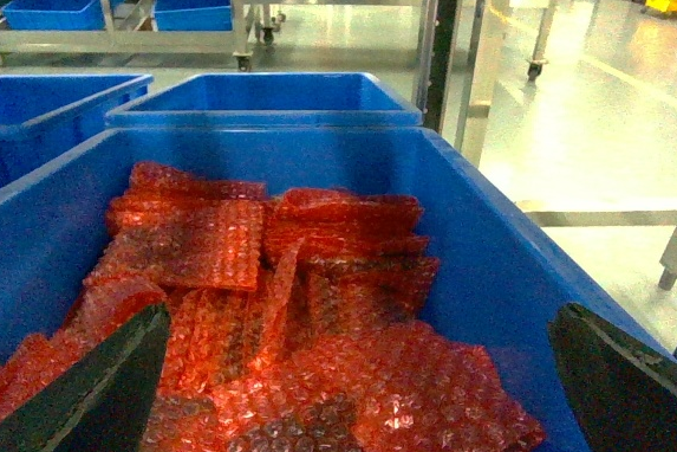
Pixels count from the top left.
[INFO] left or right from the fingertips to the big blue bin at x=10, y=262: left
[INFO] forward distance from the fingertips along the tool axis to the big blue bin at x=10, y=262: 16.9 cm
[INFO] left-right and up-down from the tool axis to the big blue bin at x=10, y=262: left: 20.8 cm; down: 11.3 cm
